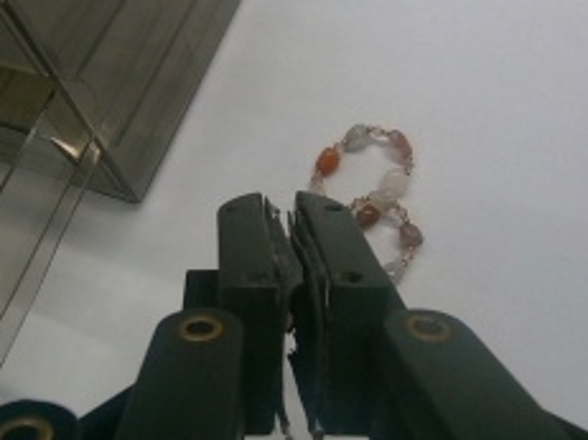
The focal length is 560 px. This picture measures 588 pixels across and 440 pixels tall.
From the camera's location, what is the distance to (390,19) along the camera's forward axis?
22.8 centimetres

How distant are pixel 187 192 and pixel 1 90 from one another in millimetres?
72

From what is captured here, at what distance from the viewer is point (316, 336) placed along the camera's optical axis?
8.0cm

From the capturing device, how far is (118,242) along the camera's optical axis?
0.197 metres

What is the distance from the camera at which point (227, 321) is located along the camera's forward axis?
0.239 ft

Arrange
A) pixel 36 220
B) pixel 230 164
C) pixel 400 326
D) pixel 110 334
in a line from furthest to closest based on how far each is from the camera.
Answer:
pixel 230 164, pixel 110 334, pixel 36 220, pixel 400 326

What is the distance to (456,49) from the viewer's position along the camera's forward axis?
0.220m

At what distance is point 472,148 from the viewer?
7.99 inches

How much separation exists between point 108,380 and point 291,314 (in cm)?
11.6

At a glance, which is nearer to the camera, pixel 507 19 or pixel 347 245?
pixel 347 245

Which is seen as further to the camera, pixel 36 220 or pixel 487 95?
pixel 487 95

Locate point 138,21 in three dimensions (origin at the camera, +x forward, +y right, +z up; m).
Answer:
(0.163, -0.047, 0.060)

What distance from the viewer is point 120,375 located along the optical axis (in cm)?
17.9

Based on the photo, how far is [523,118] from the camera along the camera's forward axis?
0.206 m

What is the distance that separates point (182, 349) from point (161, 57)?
5.51 inches

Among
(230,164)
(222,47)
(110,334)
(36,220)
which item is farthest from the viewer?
(222,47)

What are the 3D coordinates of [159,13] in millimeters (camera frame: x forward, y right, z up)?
(173, -43, 66)

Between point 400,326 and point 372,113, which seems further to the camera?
point 372,113

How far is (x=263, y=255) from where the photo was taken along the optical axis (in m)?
0.088

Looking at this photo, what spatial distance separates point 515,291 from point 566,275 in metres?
0.017

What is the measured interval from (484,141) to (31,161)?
0.152 m

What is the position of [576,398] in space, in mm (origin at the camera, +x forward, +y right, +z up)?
(170, 81, -51)
